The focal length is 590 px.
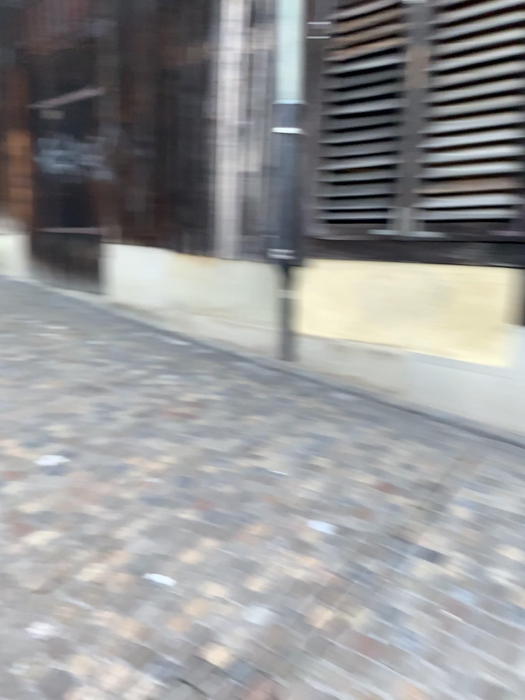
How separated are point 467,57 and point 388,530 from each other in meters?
2.83

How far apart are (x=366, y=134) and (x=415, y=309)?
4.13 feet

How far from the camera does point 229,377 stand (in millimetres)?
4340

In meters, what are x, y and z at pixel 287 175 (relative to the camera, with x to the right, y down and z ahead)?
(0.20, -1.30, 4.58)

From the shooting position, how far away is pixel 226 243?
4977mm

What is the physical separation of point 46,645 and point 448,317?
9.81 ft

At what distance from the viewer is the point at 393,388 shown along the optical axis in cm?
412

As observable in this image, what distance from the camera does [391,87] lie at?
3.95 m

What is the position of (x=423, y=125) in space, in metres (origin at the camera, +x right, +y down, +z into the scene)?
(1.04, -1.39, 3.77)

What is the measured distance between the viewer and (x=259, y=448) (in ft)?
10.5

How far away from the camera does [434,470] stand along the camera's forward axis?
121 inches

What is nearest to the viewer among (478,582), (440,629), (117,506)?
(440,629)

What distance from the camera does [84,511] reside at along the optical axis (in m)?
2.43

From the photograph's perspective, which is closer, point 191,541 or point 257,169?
point 191,541

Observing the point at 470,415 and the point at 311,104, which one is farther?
the point at 311,104

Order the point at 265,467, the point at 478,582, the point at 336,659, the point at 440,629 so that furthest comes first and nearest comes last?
the point at 265,467 > the point at 478,582 > the point at 440,629 > the point at 336,659

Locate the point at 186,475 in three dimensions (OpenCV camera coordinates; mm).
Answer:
(-361, 639, 2816)

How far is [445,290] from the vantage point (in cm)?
382

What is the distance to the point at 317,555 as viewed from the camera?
2.28 metres

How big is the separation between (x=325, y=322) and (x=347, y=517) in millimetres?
2139

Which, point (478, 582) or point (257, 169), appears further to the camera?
point (257, 169)

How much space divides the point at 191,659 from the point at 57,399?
2230 millimetres

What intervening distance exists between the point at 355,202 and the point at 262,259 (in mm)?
957
